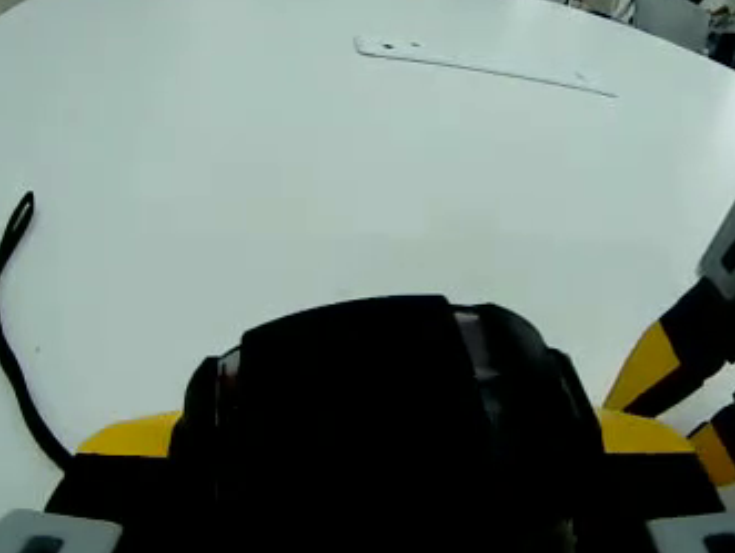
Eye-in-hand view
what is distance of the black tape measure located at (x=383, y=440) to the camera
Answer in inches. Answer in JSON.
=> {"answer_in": 2.8}
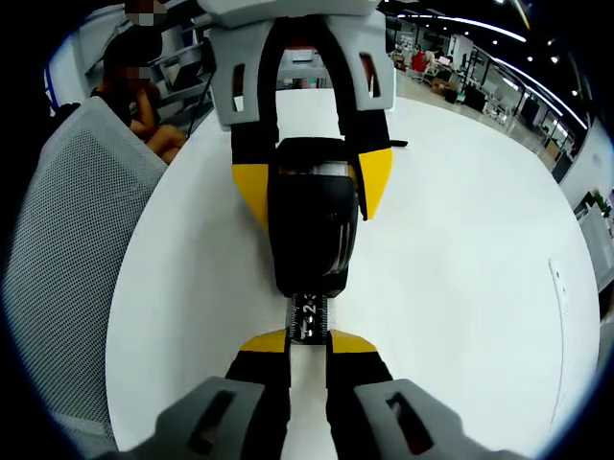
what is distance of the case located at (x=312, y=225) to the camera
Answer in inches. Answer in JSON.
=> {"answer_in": 3.6}
